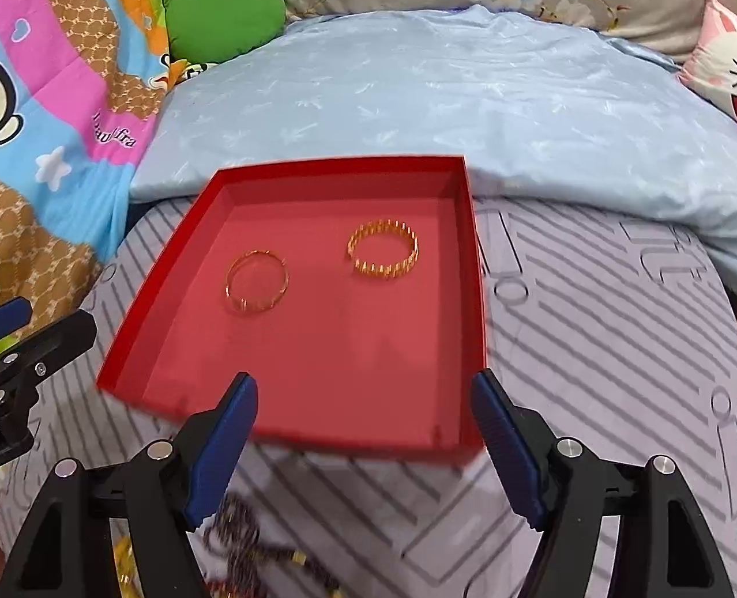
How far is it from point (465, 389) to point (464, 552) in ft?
0.320

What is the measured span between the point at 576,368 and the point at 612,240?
0.470 feet

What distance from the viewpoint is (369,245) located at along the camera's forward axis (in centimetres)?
29.2

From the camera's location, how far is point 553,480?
6.7cm

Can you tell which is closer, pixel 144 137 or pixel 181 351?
pixel 181 351

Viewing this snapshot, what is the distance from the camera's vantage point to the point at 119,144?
1.319 ft

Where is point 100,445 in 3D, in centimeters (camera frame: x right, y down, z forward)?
(-20.8, 11.7, 20.3)

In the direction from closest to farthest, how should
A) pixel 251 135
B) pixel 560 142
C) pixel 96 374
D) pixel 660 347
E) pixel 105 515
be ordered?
pixel 105 515
pixel 660 347
pixel 96 374
pixel 560 142
pixel 251 135

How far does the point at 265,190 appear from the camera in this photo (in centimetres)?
33.3

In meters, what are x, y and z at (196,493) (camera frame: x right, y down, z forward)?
(-0.038, 0.044, 0.064)

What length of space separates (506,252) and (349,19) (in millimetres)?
858

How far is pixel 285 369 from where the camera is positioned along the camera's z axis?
233mm

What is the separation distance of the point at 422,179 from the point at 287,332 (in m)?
0.176

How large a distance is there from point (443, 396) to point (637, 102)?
582mm

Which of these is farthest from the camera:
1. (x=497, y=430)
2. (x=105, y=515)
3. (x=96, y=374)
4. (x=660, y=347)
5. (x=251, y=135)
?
(x=251, y=135)

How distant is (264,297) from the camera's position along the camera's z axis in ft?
0.896

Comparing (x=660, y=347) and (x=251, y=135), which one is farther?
(x=251, y=135)

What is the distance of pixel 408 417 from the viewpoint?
203 mm

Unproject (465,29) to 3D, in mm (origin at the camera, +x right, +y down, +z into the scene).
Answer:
(229, -623, 631)

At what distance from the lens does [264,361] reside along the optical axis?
0.238 m

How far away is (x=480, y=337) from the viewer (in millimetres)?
181

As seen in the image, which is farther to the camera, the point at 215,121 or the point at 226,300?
the point at 215,121

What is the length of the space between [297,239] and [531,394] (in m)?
0.226
